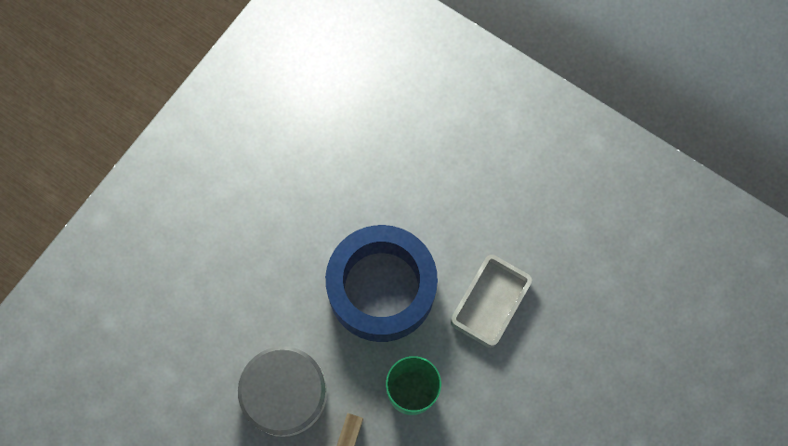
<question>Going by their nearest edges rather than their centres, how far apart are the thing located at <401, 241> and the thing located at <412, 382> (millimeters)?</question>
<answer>30 mm.</answer>
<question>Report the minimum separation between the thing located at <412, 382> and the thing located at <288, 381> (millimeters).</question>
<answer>60 mm.</answer>
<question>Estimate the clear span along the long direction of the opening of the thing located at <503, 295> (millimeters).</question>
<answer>75 mm.</answer>
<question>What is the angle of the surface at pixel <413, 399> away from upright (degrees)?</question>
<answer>90°.</answer>
